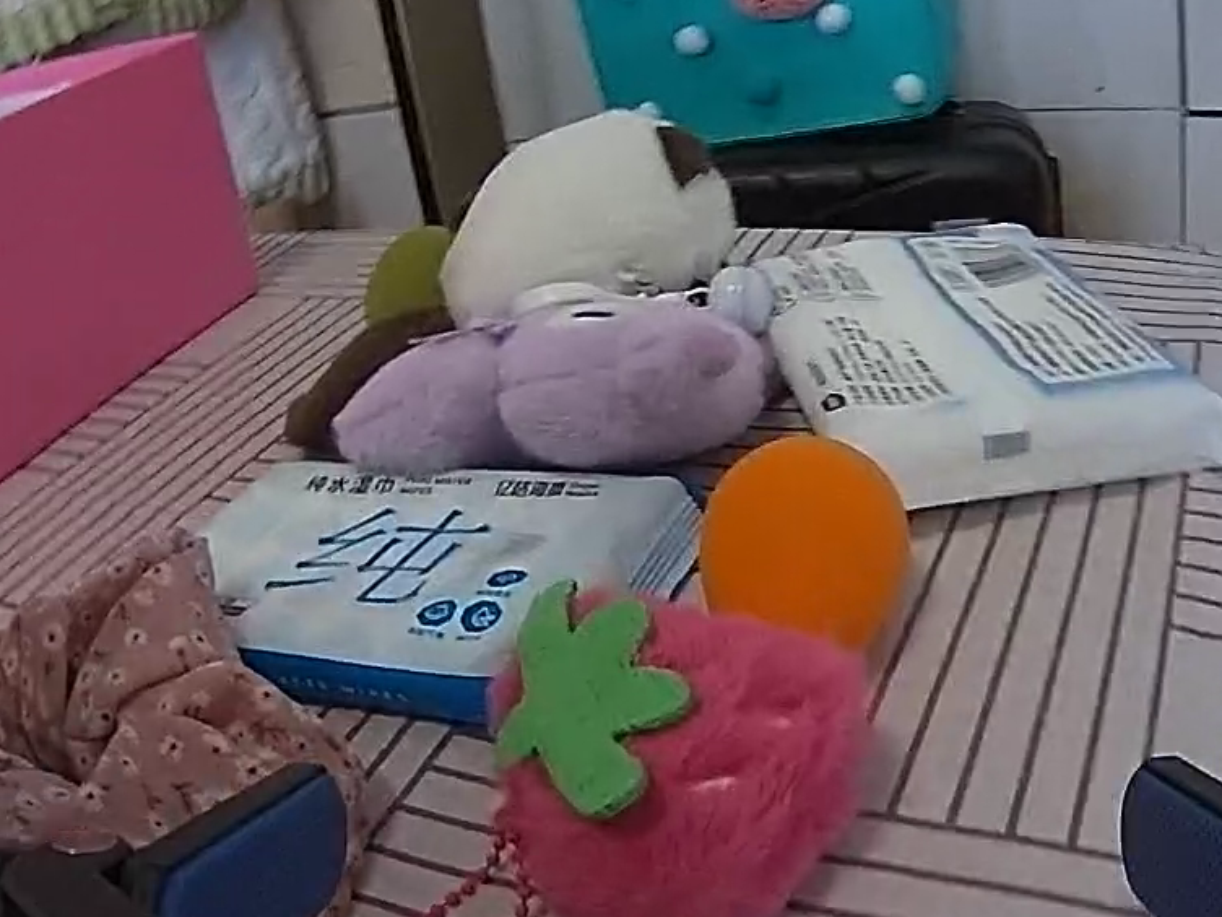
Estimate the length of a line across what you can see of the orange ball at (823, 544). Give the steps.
Real size ≈ 4.1 cm
Opposite edges: (707, 499), (910, 578)
Size in the image = √((910 − 707)² + (578 − 499)²) = 218 px
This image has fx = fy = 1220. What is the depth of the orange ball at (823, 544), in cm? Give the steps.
Depth = focal length × real size / size in the image = 1220 × 4.1 / 218 = 22.9 cm
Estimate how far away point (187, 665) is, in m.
0.204
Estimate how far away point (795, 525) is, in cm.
21.9
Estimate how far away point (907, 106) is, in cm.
97.7
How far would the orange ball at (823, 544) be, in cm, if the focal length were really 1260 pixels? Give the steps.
Depth = focal length × real size / size in the image = 1260 × 4.1 / 218 = 23.7 cm
